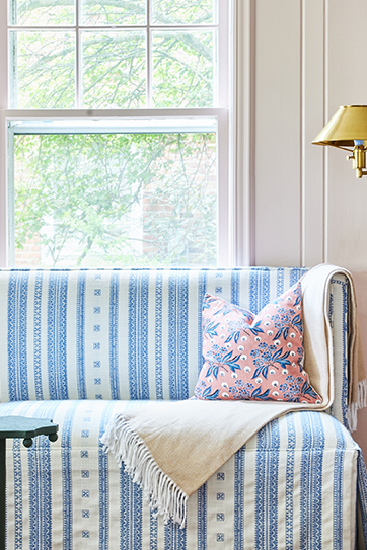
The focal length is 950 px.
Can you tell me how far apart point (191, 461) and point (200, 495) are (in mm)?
131

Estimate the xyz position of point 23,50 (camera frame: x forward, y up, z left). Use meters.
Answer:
(3.98, 0.93, 0.66)

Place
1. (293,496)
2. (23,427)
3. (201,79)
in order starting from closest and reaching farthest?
(23,427) → (293,496) → (201,79)

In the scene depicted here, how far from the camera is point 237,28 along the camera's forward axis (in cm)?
381

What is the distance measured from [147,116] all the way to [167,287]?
78 cm

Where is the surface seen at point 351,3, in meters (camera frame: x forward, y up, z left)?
(3.79, 1.07, -0.67)

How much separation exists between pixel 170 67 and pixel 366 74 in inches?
31.3

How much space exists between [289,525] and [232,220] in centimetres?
134

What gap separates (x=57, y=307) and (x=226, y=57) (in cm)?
124

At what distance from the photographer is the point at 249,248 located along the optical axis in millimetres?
3805

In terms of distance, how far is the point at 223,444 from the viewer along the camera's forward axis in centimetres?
294

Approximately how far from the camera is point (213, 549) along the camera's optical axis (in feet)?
9.85

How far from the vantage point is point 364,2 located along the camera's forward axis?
3.78 m

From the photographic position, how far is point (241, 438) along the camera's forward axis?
2.95m

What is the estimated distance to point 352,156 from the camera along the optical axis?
3.52m

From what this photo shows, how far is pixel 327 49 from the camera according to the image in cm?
379

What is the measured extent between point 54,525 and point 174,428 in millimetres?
507

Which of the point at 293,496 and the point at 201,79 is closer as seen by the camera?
the point at 293,496

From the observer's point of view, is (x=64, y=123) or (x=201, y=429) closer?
(x=201, y=429)

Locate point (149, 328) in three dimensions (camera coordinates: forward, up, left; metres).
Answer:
(3.53, -0.20, 0.13)

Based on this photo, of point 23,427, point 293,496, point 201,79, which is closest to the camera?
point 23,427

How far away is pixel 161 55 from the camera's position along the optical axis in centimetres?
395

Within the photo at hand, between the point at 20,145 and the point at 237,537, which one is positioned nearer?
the point at 237,537
